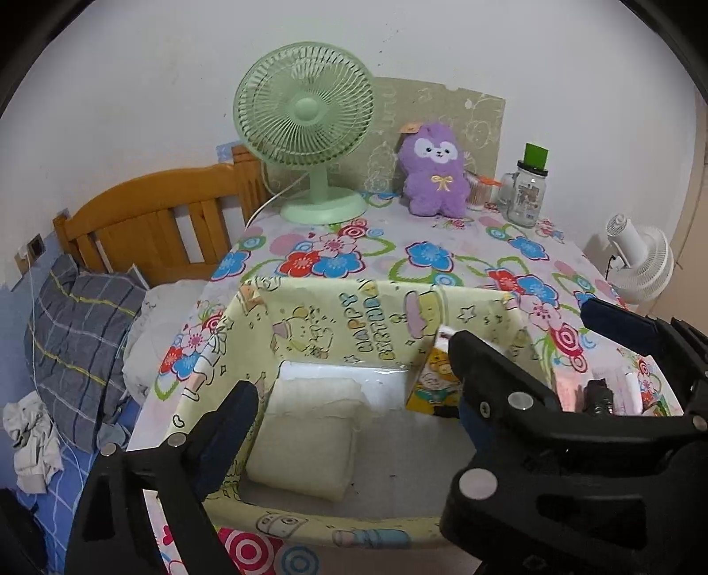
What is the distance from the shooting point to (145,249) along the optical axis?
2.110 feet

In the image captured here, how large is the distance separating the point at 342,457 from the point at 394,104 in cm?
62.9

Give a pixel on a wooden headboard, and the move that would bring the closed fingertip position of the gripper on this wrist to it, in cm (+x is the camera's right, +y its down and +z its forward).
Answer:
(146, 221), offset (-60.6, -28.7, 45.3)

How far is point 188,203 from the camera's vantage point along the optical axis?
0.572 metres

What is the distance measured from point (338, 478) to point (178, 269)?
2.664ft

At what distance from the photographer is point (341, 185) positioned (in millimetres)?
598

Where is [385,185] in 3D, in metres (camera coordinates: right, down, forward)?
(0.068, -0.293, 0.600)

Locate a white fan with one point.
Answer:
(642, 261)

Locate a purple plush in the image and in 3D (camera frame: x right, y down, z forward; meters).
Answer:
[436, 173], at (0.153, -0.260, 0.460)

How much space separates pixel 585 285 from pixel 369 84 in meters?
0.481

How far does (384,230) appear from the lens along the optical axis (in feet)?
1.478

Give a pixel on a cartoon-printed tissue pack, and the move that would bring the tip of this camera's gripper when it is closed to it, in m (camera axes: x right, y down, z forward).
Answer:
(432, 385), offset (0.051, 0.017, 0.044)

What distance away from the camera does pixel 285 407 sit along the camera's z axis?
18.5 centimetres

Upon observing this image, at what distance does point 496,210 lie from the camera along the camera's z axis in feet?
1.840

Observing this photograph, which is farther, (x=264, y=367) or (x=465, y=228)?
(x=465, y=228)

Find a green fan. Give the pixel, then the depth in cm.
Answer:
(305, 111), 29.6 cm

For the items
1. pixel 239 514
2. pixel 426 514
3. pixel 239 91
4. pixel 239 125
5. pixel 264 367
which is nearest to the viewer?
pixel 239 514

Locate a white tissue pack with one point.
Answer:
(305, 442)

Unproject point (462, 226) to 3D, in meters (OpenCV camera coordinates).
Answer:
(0.202, -0.158, 0.477)

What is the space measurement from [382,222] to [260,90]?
31.3 centimetres

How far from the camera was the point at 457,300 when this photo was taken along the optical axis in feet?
0.584

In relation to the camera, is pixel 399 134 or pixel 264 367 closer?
pixel 264 367

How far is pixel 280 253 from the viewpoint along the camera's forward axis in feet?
1.314
